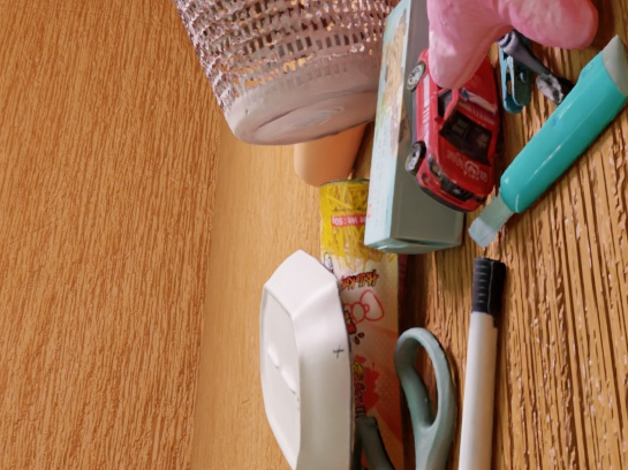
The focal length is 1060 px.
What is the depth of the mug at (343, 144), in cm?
103.2
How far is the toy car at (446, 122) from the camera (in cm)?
64.0
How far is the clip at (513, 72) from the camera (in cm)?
60.8
